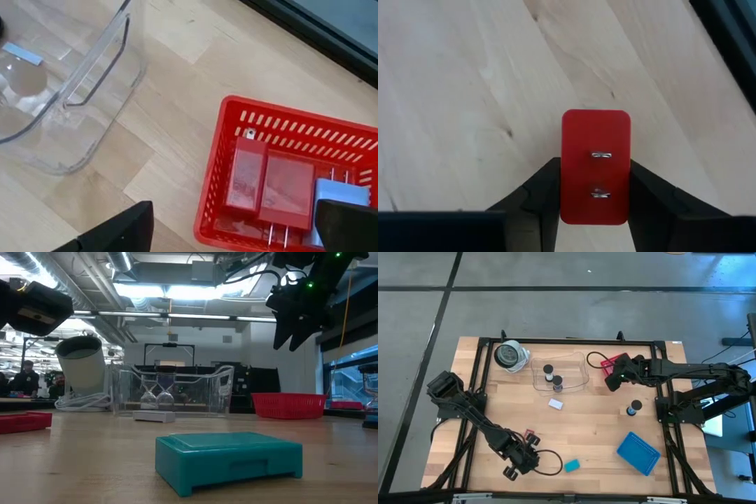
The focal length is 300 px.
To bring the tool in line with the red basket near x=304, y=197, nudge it right.
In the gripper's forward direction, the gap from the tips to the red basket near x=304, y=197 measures 4.8 inches.
